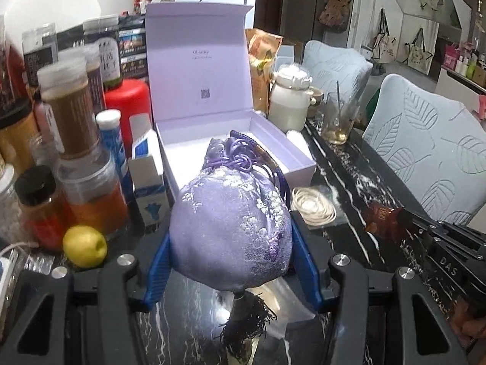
the box at (x=196, y=43) depth value:
0.45 m
the lilac silk pouch depth value:
0.09 m
the lilac silk pouch measured width:
0.05 m
